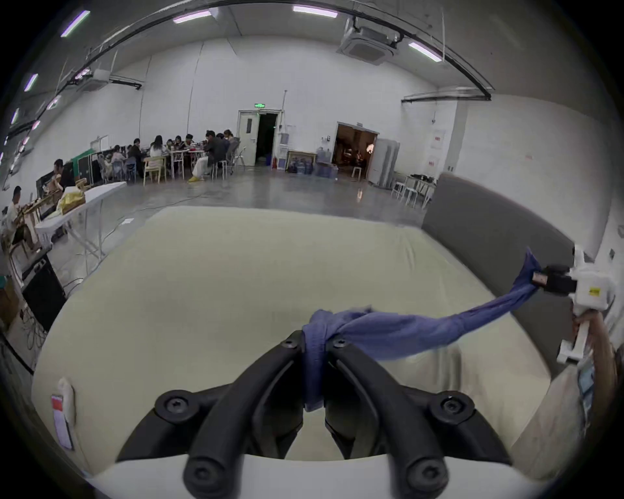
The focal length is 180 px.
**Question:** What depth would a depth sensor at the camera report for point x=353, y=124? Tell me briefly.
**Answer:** Approximately 5.64 m.

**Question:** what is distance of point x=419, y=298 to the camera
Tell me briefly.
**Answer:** About 0.63 m.

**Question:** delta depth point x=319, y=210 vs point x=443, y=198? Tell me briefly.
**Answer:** Roughly 1.86 m farther from the camera.

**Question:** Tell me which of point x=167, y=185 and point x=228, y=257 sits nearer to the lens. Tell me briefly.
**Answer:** Looks like point x=228, y=257.

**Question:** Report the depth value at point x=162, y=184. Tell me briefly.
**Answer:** Somewhere near 3.32 m.

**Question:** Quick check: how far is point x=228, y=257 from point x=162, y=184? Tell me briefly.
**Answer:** About 4.52 m.

